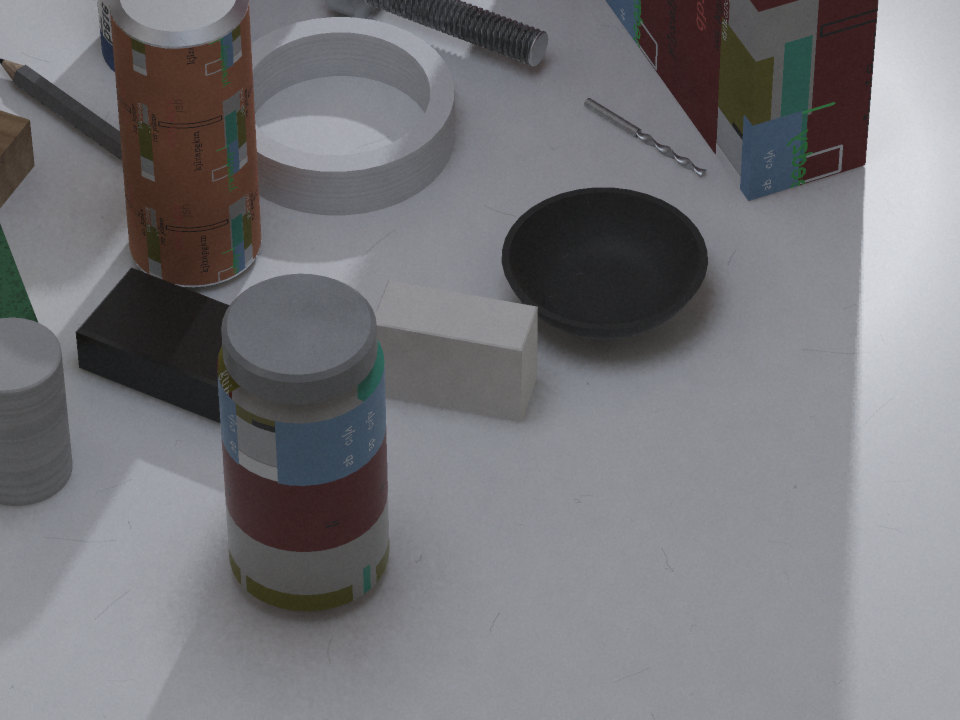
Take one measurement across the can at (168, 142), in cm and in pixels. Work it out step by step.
Physical size ≈ 5.2 cm
Endpoints: (121, 145), (255, 138)
Size in pixels = √((255 − 121)² + (145 − 138)²) = 134 px
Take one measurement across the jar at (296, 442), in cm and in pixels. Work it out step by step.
Physical size ≈ 5.9 cm
Endpoints: (222, 444), (386, 440)
Size in pixels = √((386 − 222)² + (444 − 440)²) = 164 px
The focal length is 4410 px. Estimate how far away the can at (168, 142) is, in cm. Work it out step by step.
Distance = focal length × physical size / size in pixels = 4410 × 5.2 / 134 = 171.1 cm
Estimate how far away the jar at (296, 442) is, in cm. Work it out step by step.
Distance = focal length × physical size / size in pixels = 4410 × 5.9 / 164 = 158.7 cm
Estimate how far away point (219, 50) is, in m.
1.670
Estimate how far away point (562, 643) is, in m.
1.622
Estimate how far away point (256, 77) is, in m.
1.819
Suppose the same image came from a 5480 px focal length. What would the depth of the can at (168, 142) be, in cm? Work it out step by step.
Distance = focal length × physical size / size in pixels = 5480 × 5.2 / 134 = 212.7 cm
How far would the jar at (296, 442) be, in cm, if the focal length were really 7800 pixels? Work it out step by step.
Distance = focal length × physical size / size in pixels = 7800 × 5.9 / 164 = 280.6 cm
